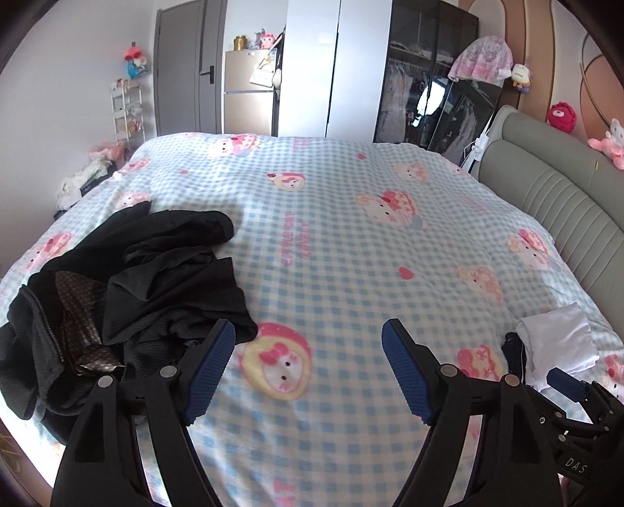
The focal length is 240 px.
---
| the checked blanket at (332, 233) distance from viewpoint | 57.6cm |
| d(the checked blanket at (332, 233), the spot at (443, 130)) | 186.6cm |
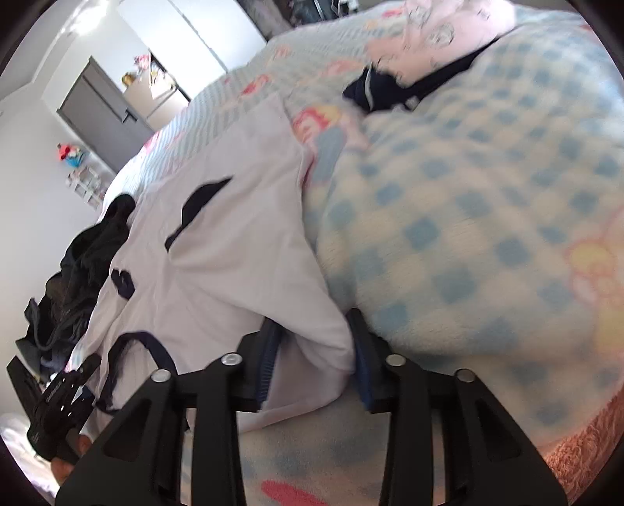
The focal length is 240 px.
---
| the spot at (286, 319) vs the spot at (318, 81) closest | The spot at (286, 319) |
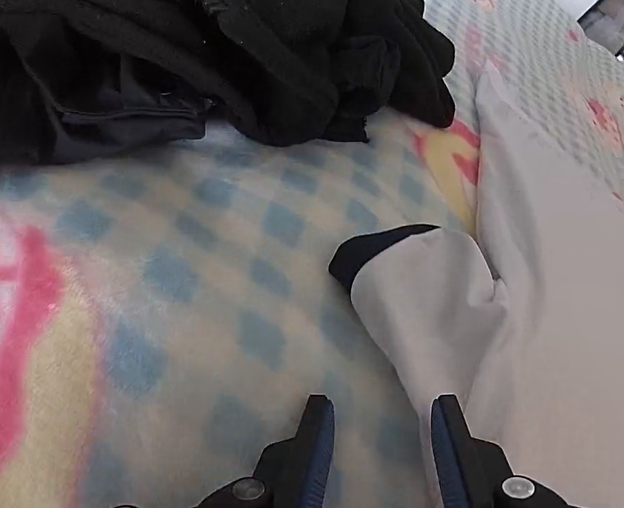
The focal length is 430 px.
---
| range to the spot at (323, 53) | 17.8cm |
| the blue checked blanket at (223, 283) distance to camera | 12.8cm |
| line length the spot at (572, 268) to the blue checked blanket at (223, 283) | 25.5cm |
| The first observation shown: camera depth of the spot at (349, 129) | 171.8cm |
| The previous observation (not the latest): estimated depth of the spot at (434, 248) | 8.7cm |
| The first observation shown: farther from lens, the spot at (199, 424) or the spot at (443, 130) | The spot at (443, 130) |
